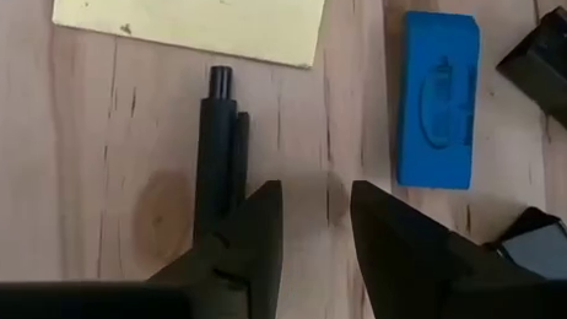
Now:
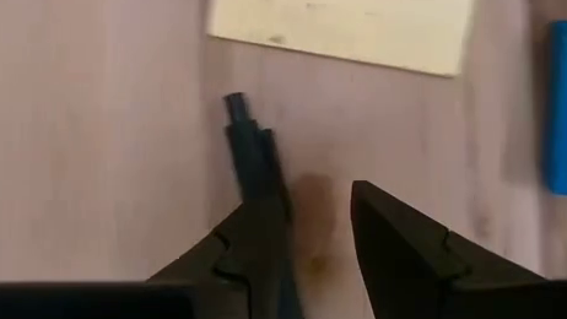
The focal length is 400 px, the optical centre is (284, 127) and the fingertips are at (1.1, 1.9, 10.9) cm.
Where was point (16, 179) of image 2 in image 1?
out of view
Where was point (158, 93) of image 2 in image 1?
[2, 86]
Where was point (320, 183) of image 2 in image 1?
[174, 181]
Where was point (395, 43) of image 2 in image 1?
[250, 33]
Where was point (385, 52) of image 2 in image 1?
[240, 42]
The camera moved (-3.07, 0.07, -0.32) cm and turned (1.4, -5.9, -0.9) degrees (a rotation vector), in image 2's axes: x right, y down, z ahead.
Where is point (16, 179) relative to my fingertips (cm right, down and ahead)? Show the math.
Same point in image 1: out of view, so can't triangulate
Depth ≈ 13.1 cm
Right of the camera = (x − centre x) × depth / focal length = (16 − 284) × 13.1 / 400 = -8.8 cm
Down from the camera = (y − centre y) × depth / focal length = (179 − 127) × 13.1 / 400 = 1.7 cm
Offset = (right, down, depth) − fingertips = (-8.8, 1.7, 13.1) − (1.1, 1.9, 10.9) = (-9.9, -0.2, 2.2) cm
Is that point where the fingertips would close? no
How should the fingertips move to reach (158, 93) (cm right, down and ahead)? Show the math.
Same point in image 1: (2, 86)
Lens distortion: small
Without the rotation = (2, 86) rotated by (-1.4, 5.9, 0.9) degrees = (61, 94)
Parallax in x = 61 − 158 = -97 px
Pixels from centre = 61 − 284 = -223 px
Depth = (focal length × move right − pixels from centre × move ahead) / parallax = (400 × (-3.07) − (-223) × (-0.32)) / (-97) = (-1228 − 71.36) / (-97) = -1299.36 / (-97) = 13.4 cm
Right of the camera = (x − centre x) × depth / focal length = (158 − 284) × 13.4 / 400 = -4.2 cm
Down from the camera = (y − centre y) × depth / focal length = (93 − 127) × 13.4 / 400 = -1.1 cm
Offset = (right, down, depth) − fingertips = (-4.2, -1.1, 13.4) − (1.1, 1.9, 10.9) = (-5.3, -3.0, 2.5) cm
Is that point where the fingertips would close? no
